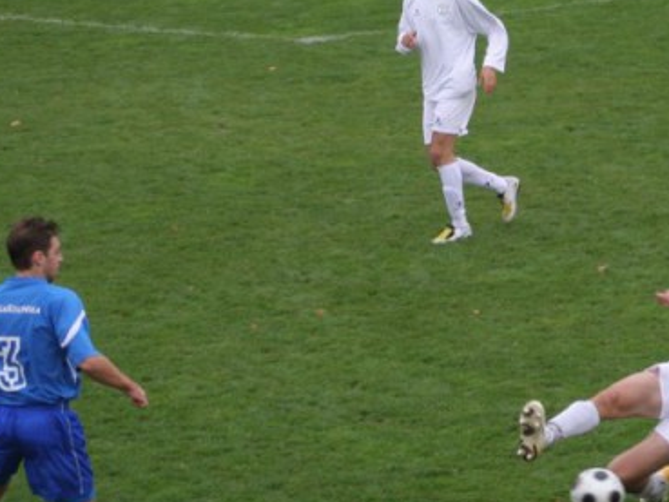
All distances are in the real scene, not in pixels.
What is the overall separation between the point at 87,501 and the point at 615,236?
39.6 ft

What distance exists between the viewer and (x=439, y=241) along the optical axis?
100 ft

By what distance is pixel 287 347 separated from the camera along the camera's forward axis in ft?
87.2

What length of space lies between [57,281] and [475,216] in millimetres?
4002

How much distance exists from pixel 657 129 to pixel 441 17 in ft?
20.4

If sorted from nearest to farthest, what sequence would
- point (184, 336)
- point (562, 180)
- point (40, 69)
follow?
point (184, 336) < point (562, 180) < point (40, 69)

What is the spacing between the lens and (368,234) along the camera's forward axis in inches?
1230

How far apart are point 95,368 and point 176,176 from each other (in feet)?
54.7

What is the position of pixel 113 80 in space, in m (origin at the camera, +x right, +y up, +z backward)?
(-2.40, 1.85, -41.82)

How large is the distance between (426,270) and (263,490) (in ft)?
24.8

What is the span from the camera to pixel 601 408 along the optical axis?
69.1ft

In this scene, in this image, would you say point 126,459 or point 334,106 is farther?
point 334,106

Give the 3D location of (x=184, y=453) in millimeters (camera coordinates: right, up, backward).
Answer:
(-909, -1226, -23212)

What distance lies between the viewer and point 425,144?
1292 inches

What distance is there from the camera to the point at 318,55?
4323cm

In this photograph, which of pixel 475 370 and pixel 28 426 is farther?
pixel 475 370

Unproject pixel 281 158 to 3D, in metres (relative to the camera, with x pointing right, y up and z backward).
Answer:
(-0.49, 0.86, -35.70)

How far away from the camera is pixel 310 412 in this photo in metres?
24.3

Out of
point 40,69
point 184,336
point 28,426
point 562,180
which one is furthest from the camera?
point 40,69

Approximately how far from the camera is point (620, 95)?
127 feet

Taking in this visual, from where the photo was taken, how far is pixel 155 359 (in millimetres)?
26358

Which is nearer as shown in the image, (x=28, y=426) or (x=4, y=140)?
(x=28, y=426)

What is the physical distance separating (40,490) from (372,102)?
20776mm
